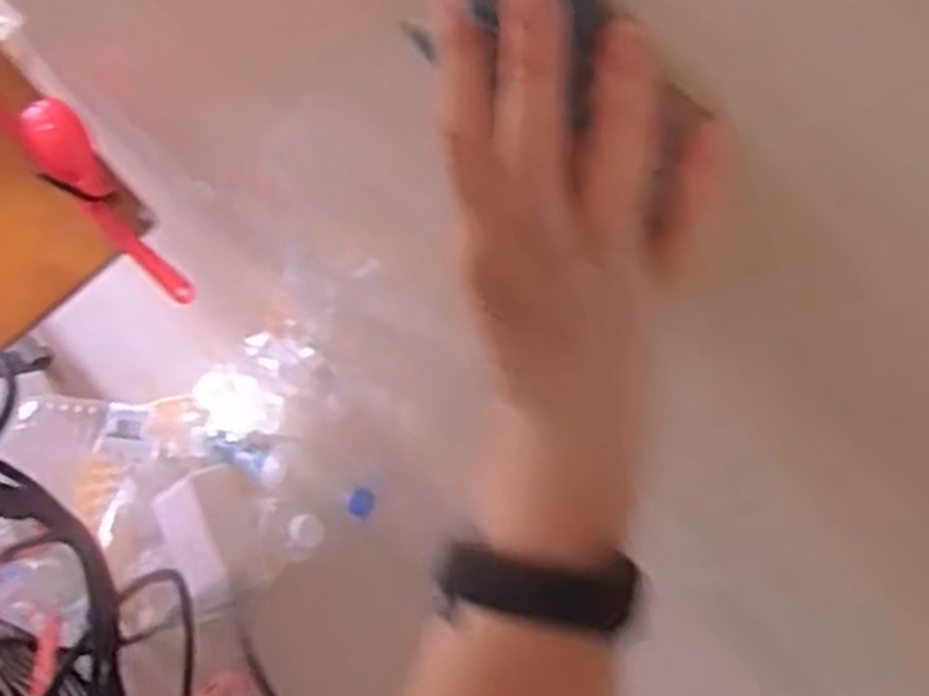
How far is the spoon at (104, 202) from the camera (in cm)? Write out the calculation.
Opposite edges: (40, 97), (179, 304)
True size across the view ≈ 20.4 cm
Apparent size = √((179 − 40)² + (304 − 97)²) = 249 px
Focal length ≈ 1160 px
Depth = focal length × true size ÷ apparent size = 1160 × 20.4 ÷ 249 = 95.0 cm
